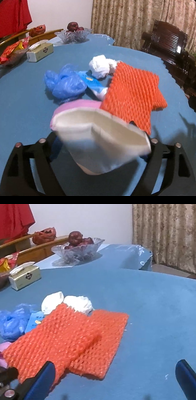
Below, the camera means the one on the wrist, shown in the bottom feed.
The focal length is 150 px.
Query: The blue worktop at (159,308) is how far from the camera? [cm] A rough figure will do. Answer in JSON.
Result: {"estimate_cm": 30}
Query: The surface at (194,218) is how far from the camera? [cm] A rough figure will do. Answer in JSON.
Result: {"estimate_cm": 145}
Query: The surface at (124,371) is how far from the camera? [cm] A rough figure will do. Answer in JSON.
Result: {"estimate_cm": 19}
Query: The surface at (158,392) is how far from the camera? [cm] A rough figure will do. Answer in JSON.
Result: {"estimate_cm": 15}
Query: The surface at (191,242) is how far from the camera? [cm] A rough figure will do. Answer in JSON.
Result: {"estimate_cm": 163}
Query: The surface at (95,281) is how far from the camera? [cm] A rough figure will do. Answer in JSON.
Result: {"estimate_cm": 46}
